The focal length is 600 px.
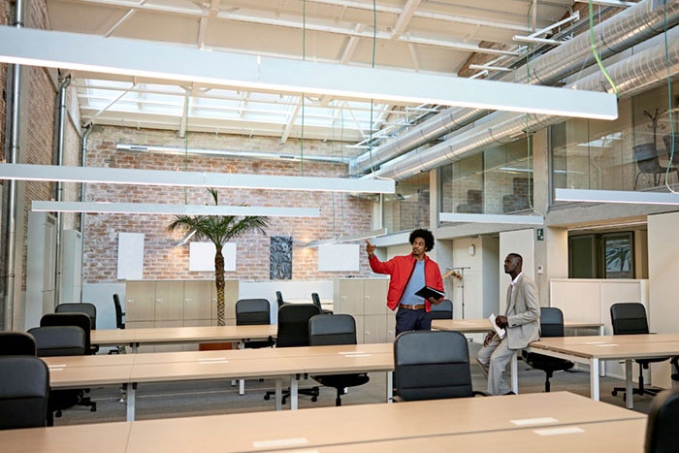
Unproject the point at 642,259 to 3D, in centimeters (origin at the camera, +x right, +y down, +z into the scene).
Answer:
(546, 59, 1082)

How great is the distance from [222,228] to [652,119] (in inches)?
273

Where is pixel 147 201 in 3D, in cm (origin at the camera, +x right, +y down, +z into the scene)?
(-440, -58, 1380)

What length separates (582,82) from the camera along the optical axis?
694 centimetres

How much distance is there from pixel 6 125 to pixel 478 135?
6335mm

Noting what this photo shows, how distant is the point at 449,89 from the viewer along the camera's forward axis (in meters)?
3.28

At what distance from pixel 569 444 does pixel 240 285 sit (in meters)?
11.8

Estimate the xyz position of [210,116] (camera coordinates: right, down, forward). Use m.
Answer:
(-2.91, -2.46, 13.48)

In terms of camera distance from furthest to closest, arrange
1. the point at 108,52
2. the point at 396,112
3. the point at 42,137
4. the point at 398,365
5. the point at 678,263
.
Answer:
1. the point at 396,112
2. the point at 42,137
3. the point at 678,263
4. the point at 398,365
5. the point at 108,52

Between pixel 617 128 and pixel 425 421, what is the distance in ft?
20.5

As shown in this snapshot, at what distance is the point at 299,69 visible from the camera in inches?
118

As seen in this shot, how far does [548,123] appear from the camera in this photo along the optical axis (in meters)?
7.86

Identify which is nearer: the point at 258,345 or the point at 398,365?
the point at 398,365

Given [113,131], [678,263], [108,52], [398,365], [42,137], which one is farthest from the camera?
[113,131]

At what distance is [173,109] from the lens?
43.4 ft

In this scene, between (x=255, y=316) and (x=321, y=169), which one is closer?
(x=255, y=316)

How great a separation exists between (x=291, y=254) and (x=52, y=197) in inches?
225

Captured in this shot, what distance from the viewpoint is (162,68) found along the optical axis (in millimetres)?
2779

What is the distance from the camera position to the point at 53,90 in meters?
9.82

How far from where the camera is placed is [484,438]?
2660 millimetres

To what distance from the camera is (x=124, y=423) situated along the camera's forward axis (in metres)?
2.94

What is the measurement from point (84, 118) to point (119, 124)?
76 cm

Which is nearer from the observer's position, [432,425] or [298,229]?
[432,425]
